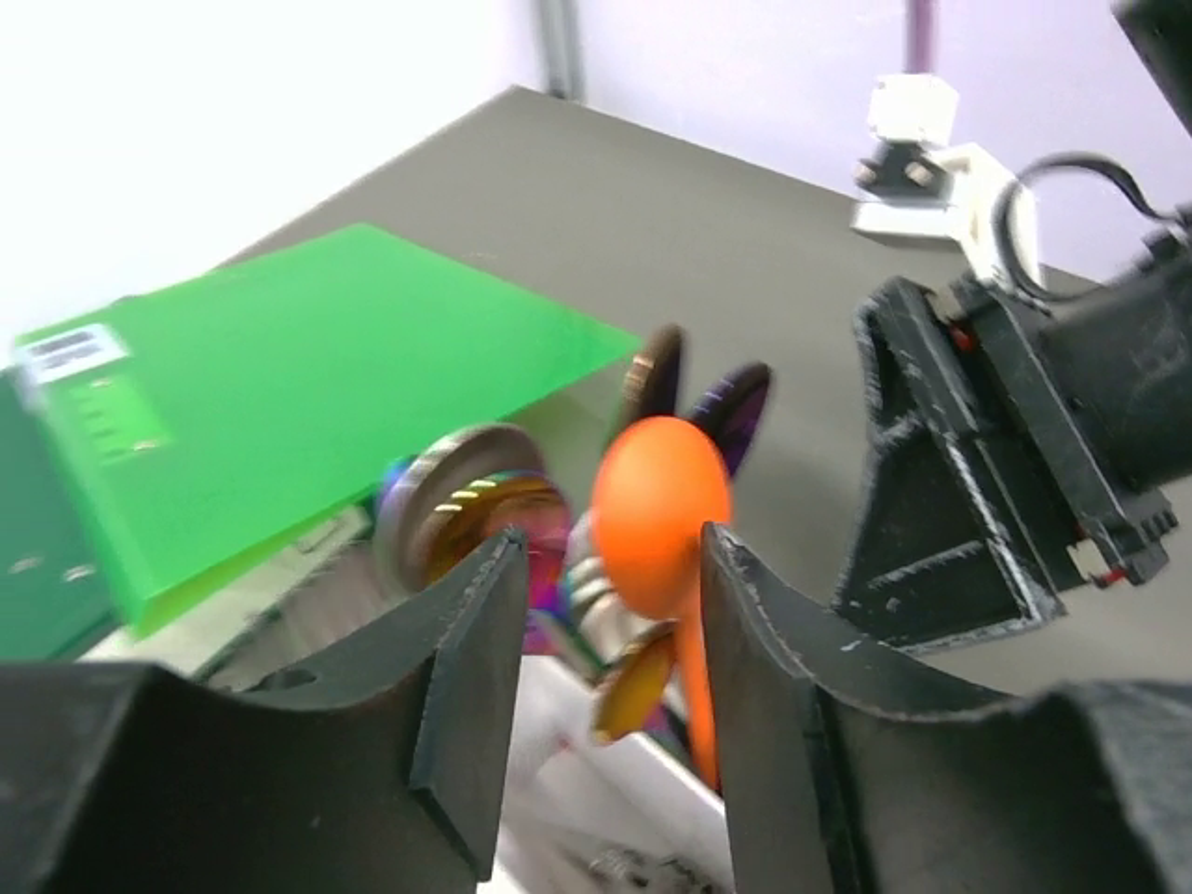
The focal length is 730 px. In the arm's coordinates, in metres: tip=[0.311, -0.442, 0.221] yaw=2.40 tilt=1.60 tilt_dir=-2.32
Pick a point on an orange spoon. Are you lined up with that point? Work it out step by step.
Orange spoon: pixel (662, 513)
Going straight down, the gripper lands at: (610, 541)
Gap right in the image ≈ 0.011 m
Gap up in the image ≈ 0.001 m
Image right, in the arm's axes = (cos(yaw), sin(yaw)) = (cos(2.40), sin(2.40)) = (-0.737, 0.675)
Image up, in the arm's axes = (-sin(yaw), cos(yaw)) = (-0.675, -0.737)
Move = gap right × image right + gap up × image up = 0.011 × (-0.737, 0.675) + 0.001 × (-0.675, -0.737) = (-0.009, 0.007) m
Target = tip + move = (0.311, -0.442) + (-0.009, 0.007) = (0.302, -0.435) m
Length of the move = √((-0.009)² + 0.007²) = 0.011 m
Lined up (within 0.02 m)? 0.011 < 0.02, so yes
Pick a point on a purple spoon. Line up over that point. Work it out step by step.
Purple spoon: pixel (736, 401)
Going straight down, the gripper lands at: (610, 541)
Gap right in the image ≈ 0.030 m
Gap up in the image ≈ 0.041 m
Image right, in the arm's axes = (cos(yaw), sin(yaw)) = (cos(2.40), sin(2.40)) = (-0.737, 0.675)
Image up, in the arm's axes = (-sin(yaw), cos(yaw)) = (-0.675, -0.737)
Move = gap right × image right + gap up × image up = 0.030 × (-0.737, 0.675) + 0.041 × (-0.675, -0.737) = (-0.050, -0.010) m
Target = tip + move = (0.311, -0.442) + (-0.050, -0.010) = (0.261, -0.452) m
Length of the move = √((-0.050)² + (-0.010)²) = 0.051 m
Already lined up (within 0.02 m)? 0.051 ≥ 0.02, so no
